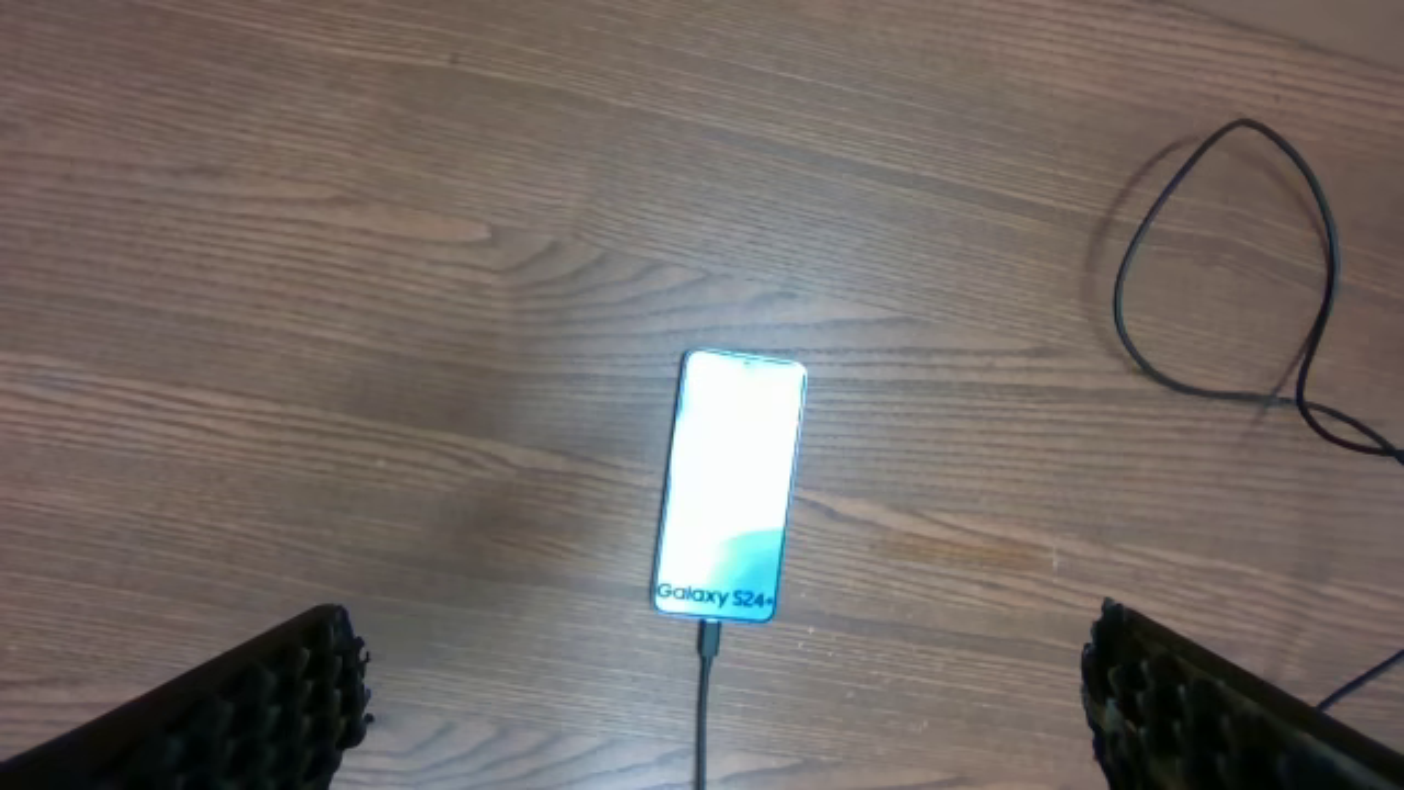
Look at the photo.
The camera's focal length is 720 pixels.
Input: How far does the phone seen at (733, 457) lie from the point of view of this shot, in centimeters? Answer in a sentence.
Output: The camera sees the phone seen at (733, 457) at a depth of 42.6 cm.
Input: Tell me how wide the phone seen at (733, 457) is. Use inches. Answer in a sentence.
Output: A grasp on the phone seen at (733, 457) requires a jaw opening of about 2.9 in.
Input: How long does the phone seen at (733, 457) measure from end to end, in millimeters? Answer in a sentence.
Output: Measured end to end, the phone seen at (733, 457) is approximately 156 mm.
